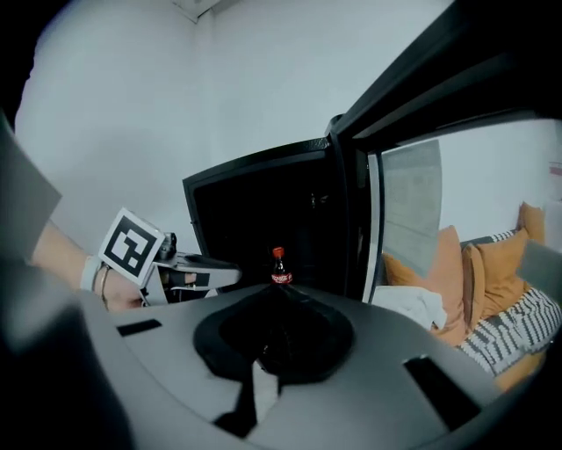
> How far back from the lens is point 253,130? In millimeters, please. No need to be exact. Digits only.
521
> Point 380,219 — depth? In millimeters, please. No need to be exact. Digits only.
135
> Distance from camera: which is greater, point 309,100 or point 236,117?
point 236,117
